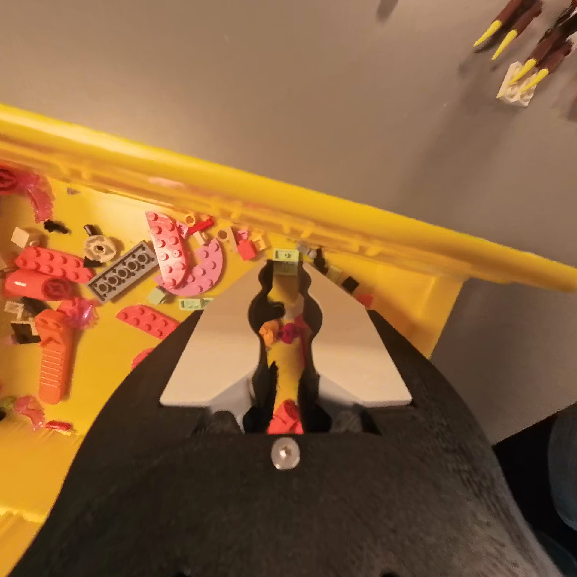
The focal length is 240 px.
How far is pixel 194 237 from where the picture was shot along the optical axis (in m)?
0.148

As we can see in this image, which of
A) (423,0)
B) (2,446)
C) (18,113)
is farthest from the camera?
(2,446)

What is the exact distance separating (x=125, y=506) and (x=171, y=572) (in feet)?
0.045

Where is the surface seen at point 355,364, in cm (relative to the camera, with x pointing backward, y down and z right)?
(-7.4, 2.3, 2.1)

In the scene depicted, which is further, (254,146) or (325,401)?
(254,146)

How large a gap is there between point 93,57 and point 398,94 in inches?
6.52

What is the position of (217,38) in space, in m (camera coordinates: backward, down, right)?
(-0.127, -0.131, -0.037)

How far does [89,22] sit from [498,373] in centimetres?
32.7

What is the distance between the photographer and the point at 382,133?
0.138m

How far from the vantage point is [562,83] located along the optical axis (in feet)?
0.432

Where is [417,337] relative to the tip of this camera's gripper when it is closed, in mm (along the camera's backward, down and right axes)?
(-10, 48, 86)

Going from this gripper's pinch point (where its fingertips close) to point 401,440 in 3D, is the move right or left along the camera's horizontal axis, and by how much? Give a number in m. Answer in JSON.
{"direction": "right", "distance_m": 0.026}

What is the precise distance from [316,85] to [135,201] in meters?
0.122

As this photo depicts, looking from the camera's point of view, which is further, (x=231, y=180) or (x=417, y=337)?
(x=417, y=337)

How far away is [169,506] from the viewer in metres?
0.043

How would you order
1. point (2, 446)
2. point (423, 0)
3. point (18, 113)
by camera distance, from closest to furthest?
point (18, 113)
point (423, 0)
point (2, 446)

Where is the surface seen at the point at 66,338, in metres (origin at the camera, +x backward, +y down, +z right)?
(-0.159, 0.033, -0.146)

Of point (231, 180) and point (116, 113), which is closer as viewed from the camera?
point (231, 180)

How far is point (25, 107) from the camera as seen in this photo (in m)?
0.135

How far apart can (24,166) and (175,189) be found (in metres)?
0.113

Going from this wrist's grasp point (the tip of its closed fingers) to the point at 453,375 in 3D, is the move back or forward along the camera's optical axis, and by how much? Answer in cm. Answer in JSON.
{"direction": "forward", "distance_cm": 2.3}

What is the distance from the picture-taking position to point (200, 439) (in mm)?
52

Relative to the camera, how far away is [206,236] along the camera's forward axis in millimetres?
148

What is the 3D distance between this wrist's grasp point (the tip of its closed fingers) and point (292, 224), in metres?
0.071

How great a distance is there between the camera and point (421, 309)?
16.1 cm

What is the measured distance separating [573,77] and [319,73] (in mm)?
138

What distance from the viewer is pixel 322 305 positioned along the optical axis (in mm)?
98
